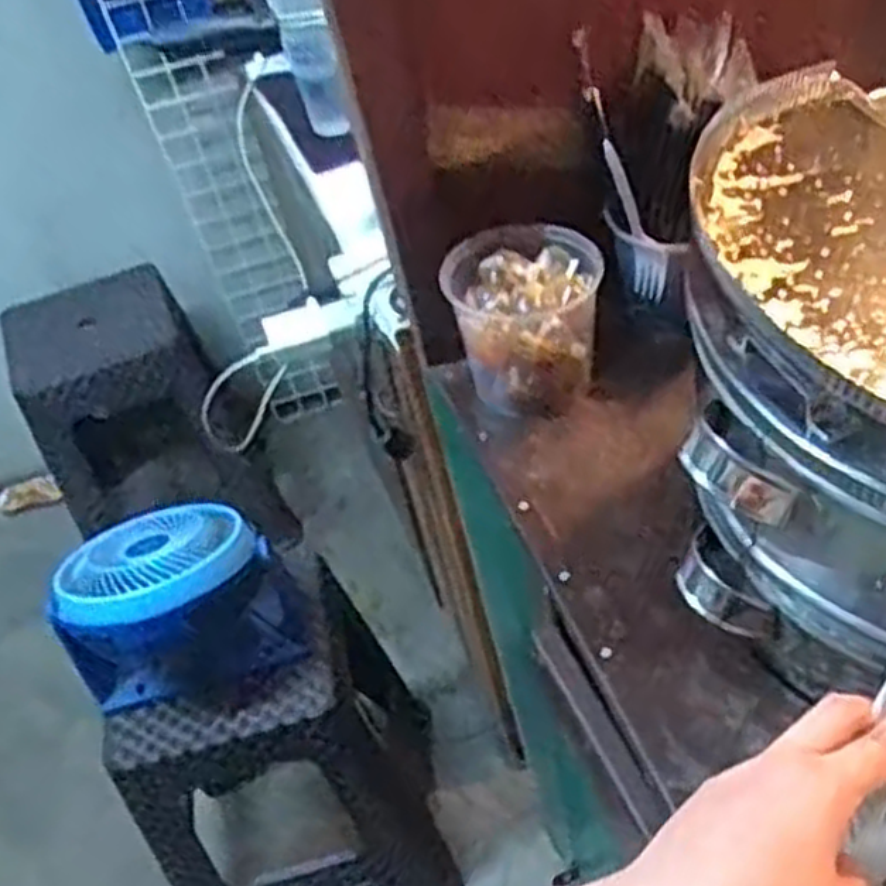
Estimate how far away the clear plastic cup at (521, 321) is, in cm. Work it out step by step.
Edge pixels: (525, 223), (523, 417)
Physical size ≈ 14.5 cm
Size in the image = sqrt((525 - 523)^2 + (417 - 223)^2) = 194 px
Focal length ≈ 1080 px
Depth = focal length * physical size / size in the image = 1080 * 14.5 / 194 = 80.7 cm
